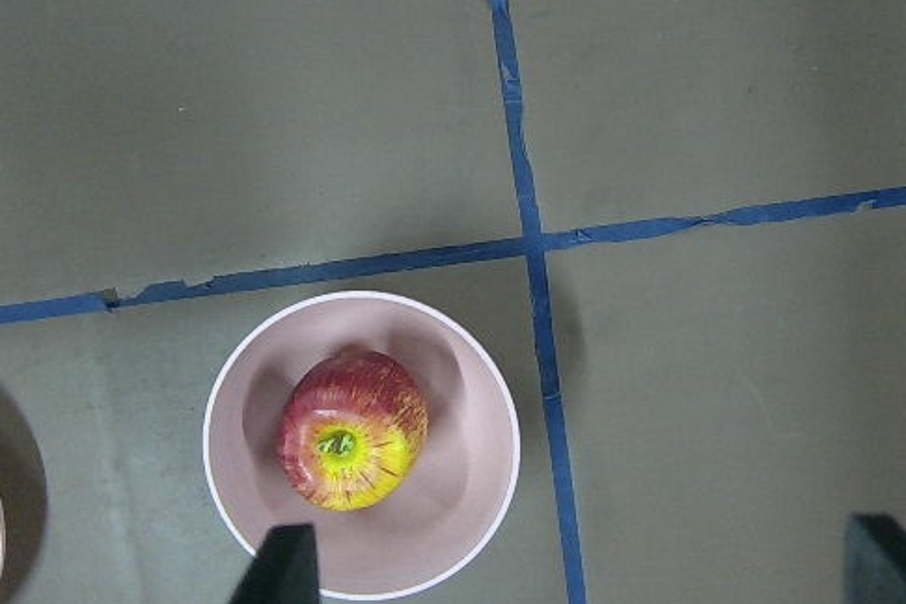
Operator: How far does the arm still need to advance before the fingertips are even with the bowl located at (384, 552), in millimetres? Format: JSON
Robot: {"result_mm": 272}
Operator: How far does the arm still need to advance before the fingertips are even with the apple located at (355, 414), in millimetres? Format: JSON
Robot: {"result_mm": 241}
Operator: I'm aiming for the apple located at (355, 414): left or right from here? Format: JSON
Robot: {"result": "left"}
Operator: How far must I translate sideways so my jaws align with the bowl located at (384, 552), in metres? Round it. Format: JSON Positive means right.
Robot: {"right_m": -0.08}
